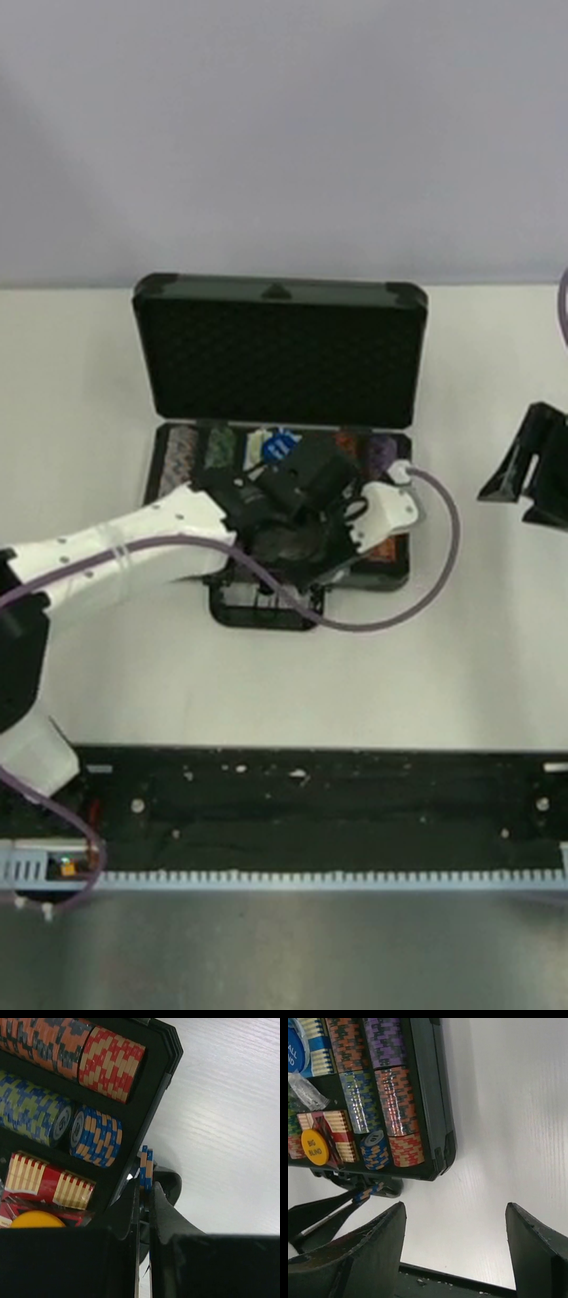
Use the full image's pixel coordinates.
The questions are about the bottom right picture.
The axial distance from the jaws to the blue button near (289, 1048) is 218 millimeters.
